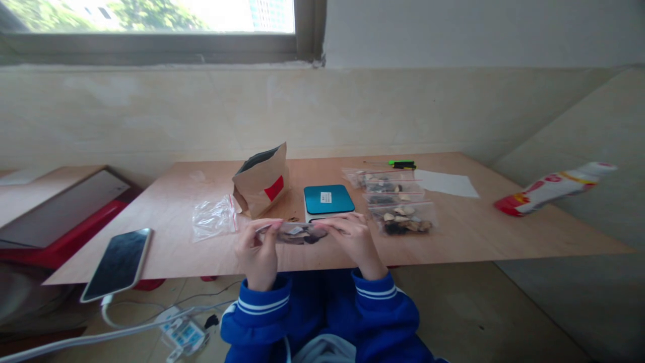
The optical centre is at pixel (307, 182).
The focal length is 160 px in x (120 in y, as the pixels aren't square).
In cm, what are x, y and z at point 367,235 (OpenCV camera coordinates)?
(9.4, 11.1, 25.2)

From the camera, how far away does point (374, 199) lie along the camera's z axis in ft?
1.469

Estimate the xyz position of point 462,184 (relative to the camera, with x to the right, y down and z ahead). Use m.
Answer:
(0.509, 0.008, 0.530)

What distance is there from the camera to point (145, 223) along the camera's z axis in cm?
41.9

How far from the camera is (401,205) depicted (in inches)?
16.45

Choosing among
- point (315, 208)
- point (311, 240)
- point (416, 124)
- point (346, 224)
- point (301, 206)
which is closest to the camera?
point (346, 224)

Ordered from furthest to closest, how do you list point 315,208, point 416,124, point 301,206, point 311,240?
point 416,124 > point 301,206 > point 315,208 > point 311,240

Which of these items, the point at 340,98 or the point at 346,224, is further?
the point at 340,98

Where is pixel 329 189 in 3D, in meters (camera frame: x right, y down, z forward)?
(0.065, 0.026, 0.484)

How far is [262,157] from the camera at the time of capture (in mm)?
306

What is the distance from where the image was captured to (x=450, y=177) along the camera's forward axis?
1.823ft

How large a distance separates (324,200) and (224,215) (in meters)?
0.277

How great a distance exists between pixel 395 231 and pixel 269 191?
12.87 inches

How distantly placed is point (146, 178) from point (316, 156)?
715 millimetres

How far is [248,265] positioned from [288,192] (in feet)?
1.047

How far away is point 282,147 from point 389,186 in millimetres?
340

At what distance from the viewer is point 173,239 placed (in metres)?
0.382

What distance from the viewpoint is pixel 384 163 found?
0.647m

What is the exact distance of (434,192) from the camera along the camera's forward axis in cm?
50.5

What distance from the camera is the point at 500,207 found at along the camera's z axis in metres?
0.438

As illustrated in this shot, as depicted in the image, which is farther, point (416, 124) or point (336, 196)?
point (416, 124)

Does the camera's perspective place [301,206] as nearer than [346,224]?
No

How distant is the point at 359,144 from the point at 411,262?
20.19 inches
